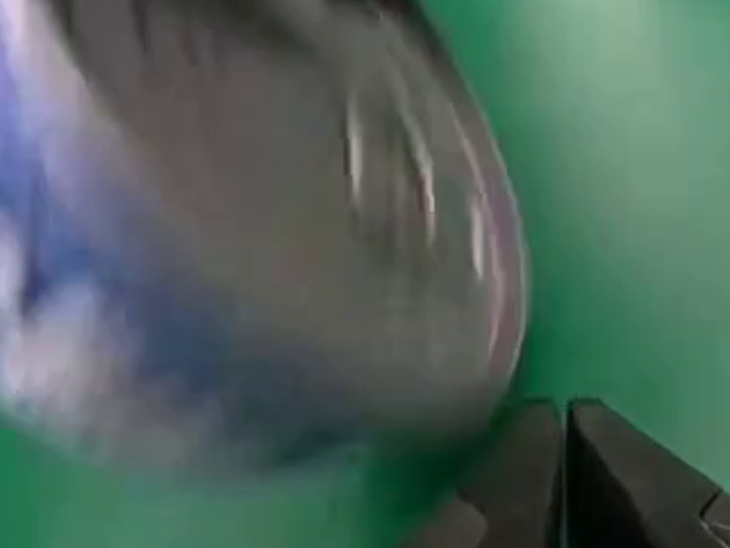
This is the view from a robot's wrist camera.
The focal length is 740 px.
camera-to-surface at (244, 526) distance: 12.3 centimetres
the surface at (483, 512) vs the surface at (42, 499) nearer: The surface at (483, 512)
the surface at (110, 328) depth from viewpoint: 8.9 centimetres
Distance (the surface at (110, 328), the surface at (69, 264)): 0.8 centimetres
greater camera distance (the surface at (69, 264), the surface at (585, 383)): The surface at (585, 383)
